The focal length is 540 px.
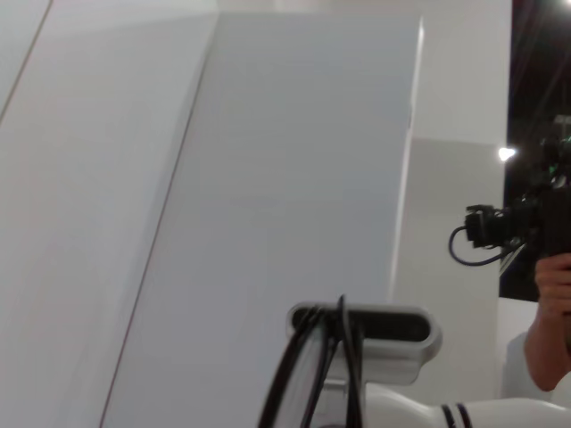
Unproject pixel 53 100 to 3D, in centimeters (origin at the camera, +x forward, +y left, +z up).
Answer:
(61.2, 25.1, 13.0)

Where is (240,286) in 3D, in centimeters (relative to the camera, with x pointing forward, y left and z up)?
(81.9, 5.9, -10.6)

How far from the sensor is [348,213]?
32.82 inches

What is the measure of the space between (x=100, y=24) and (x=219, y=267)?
377 millimetres

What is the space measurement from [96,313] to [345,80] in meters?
0.547

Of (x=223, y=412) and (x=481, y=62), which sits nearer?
(x=223, y=412)

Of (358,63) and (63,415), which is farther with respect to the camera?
(358,63)

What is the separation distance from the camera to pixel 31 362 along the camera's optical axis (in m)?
0.624

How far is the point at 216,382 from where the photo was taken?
0.773m

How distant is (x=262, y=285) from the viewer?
814 mm

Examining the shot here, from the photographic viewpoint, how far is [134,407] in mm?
778

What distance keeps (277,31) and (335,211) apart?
15.05 inches

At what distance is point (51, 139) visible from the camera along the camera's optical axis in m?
0.615

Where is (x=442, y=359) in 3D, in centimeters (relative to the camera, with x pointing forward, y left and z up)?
(164.5, -49.1, -43.2)

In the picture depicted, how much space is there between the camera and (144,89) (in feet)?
2.631

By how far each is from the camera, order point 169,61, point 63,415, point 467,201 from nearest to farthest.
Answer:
point 63,415 → point 169,61 → point 467,201

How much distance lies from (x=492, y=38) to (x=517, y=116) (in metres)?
2.458

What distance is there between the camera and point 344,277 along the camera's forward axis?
797mm

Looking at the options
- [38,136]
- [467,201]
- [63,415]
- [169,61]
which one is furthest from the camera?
[467,201]

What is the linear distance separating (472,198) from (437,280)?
1.030 ft

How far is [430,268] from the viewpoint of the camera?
5.792ft

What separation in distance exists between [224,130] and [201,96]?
0.088m

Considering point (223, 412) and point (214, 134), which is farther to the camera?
point (214, 134)
